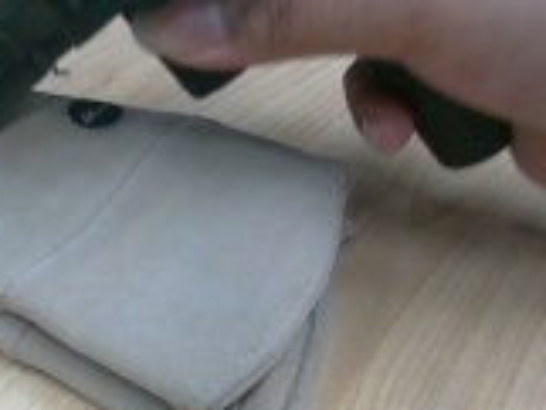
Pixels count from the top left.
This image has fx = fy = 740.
The distance separating the glove @ (113, 249) and the point at (367, 296) is roughly 3 in.
The actual distance between the point at (347, 8) and the point at (211, 171) is close to 2 in.
The camera sees the point at (347, 8) at a depth of 6 in.
In camera coordinates, the point at (188, 404) has a depth of 6 in.
The estimated depth of the glove @ (113, 249) from the camera is 7 in.
The point at (306, 293) has a depth from the camera of 6 in.
Along the camera's viewing axis, the point at (8, 408) is 6 in out.
The range from the camera to the point at (39, 374) is 6 in.
